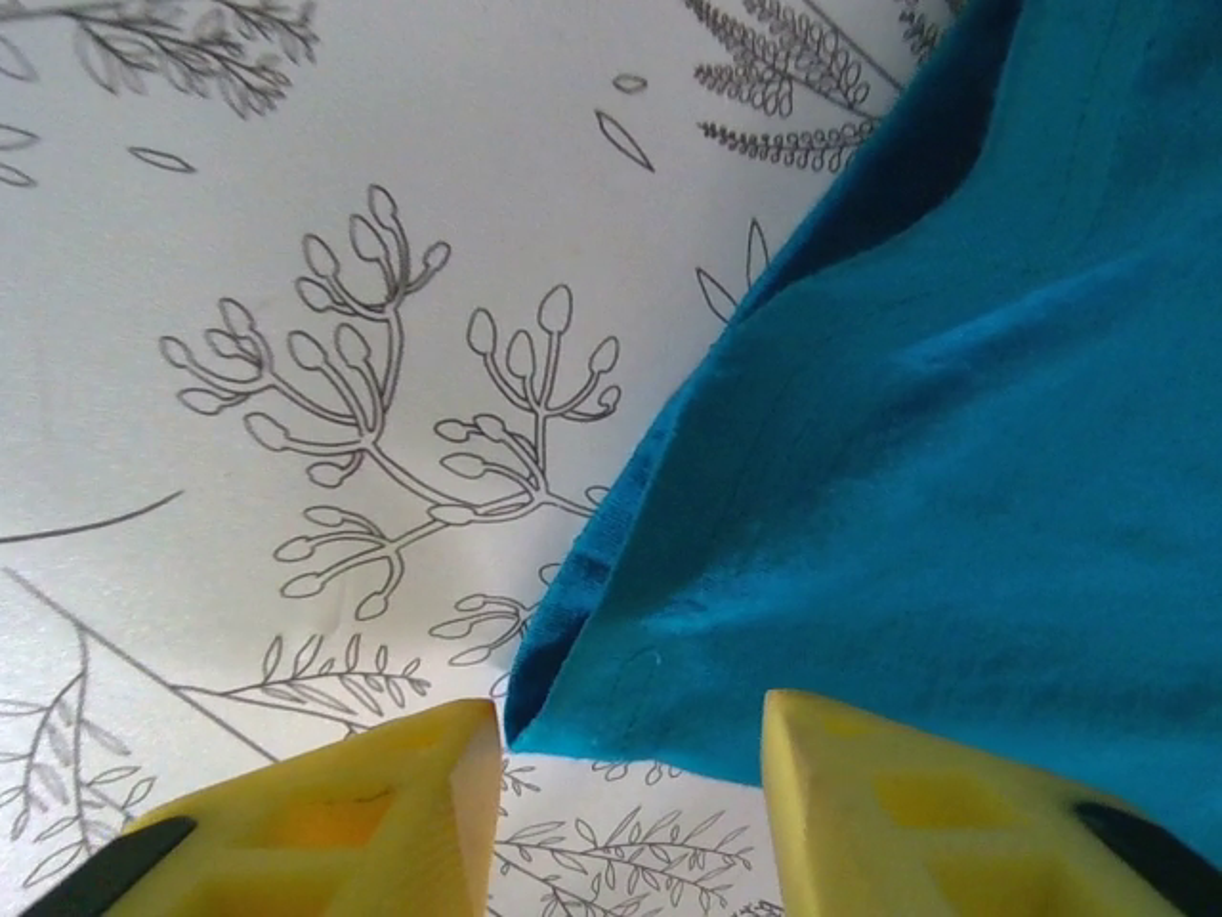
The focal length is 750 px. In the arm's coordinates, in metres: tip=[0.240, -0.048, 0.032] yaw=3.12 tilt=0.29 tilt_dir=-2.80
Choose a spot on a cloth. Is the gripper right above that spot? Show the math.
Cloth: at (923, 501)
Going straight down, the gripper lands at: (600, 657)
Error right in the picture ≈ 0.050 m
Error up in the picture ≈ 0.020 m
Picture right, in the arm's axes = (cos(yaw), sin(yaw)) = (cos(3.12), sin(3.12)) = (-1.000, 0.022)
Picture up, in the arm's axes = (-sin(yaw), cos(yaw)) = (-0.022, -1.000)
Move = error right × picture right + error up × picture up = 0.050 × (-1.000, 0.022) + 0.020 × (-0.022, -1.000) = (-0.050, -0.019) m
New position = tip + move = (0.240, -0.048) + (-0.050, -0.019) = (0.190, -0.067) m
Length of the move = √((-0.050)² + (-0.019)²) = 0.053 m
Lined up (within 0.02 m)? 0.053 ≥ 0.02, so no
